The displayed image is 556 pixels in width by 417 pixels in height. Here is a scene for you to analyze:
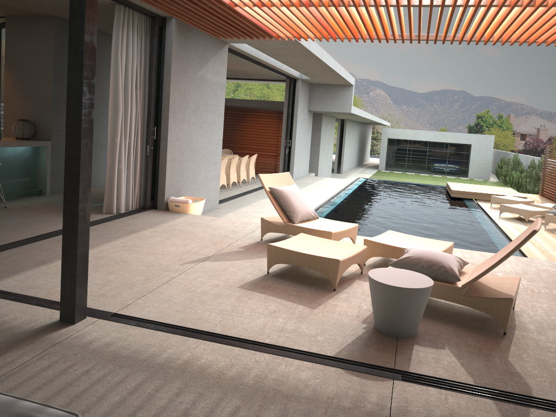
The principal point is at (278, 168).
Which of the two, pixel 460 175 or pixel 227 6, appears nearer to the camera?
pixel 227 6

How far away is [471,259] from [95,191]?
6425 millimetres

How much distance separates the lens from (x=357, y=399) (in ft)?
8.42

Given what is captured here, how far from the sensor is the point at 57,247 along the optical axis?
509 cm

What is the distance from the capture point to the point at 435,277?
12.9 feet

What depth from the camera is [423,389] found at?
2718 mm

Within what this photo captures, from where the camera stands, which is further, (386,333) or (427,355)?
(386,333)

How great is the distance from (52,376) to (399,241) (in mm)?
3752

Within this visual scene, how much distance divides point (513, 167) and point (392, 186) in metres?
12.7

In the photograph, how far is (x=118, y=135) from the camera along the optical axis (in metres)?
6.79

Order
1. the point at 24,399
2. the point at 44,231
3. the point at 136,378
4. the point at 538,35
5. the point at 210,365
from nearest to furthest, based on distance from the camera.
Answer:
1. the point at 24,399
2. the point at 136,378
3. the point at 210,365
4. the point at 44,231
5. the point at 538,35

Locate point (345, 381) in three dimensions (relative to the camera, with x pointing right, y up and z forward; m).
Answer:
(0.38, -1.22, 2.75)

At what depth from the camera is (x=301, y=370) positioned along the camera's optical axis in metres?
2.84

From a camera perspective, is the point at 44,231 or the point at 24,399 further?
the point at 44,231

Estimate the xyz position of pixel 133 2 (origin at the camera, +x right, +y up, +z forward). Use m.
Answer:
(-1.96, 2.25, 6.52)

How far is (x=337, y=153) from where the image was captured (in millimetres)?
26330

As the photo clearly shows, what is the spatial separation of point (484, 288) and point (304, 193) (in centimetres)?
886

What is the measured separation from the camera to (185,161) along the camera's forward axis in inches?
318

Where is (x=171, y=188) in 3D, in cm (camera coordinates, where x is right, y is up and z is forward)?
(-170, -32, 766)

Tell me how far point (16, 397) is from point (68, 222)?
5.28 ft

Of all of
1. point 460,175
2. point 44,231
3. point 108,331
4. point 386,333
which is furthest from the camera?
point 460,175

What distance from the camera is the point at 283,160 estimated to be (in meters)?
15.5

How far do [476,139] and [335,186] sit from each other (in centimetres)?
1845
